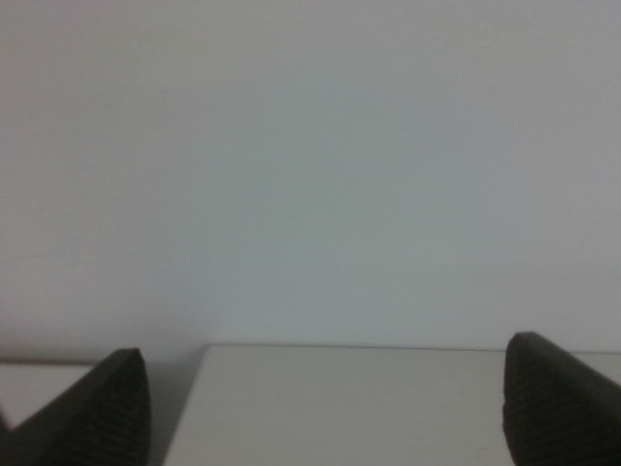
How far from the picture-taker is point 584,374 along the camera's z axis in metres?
0.097

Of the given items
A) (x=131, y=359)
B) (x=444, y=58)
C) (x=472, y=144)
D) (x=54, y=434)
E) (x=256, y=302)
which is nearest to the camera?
(x=54, y=434)

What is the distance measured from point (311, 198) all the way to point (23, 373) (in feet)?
1.322

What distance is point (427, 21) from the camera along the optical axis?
1.430 ft

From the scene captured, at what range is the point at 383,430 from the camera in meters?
0.546

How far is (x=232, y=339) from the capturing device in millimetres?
661

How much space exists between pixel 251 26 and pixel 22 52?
198mm

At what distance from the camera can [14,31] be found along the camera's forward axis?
1.587ft

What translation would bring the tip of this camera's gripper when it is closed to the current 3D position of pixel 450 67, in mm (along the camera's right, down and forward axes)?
(103, -157, 336)

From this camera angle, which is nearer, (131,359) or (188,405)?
(131,359)

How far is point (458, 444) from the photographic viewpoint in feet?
1.715

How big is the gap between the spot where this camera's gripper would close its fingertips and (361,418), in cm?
46.7

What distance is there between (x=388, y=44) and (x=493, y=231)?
0.655 ft

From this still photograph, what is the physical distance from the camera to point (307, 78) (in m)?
0.472

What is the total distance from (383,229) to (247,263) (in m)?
0.143

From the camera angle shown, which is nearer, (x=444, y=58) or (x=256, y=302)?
(x=444, y=58)

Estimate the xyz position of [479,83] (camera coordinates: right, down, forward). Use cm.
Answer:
(13.2, -11.7, 45.9)

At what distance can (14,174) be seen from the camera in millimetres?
565

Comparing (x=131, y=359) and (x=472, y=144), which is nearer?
(x=131, y=359)

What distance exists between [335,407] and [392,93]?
1.000ft

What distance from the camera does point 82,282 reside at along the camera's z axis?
2.099 ft

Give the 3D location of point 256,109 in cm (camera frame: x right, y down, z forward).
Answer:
(-4.5, -10.4, 49.4)

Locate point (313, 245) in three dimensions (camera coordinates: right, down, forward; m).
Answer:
(0.003, 0.012, 0.568)

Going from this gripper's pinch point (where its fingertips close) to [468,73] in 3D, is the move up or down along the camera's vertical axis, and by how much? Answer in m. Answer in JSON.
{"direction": "up", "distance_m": 0.153}

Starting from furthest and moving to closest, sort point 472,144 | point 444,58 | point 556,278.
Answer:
point 556,278 → point 472,144 → point 444,58

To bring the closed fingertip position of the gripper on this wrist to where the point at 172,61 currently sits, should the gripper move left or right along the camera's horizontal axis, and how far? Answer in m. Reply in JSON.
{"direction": "left", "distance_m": 0.117}

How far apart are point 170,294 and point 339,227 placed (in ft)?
0.681
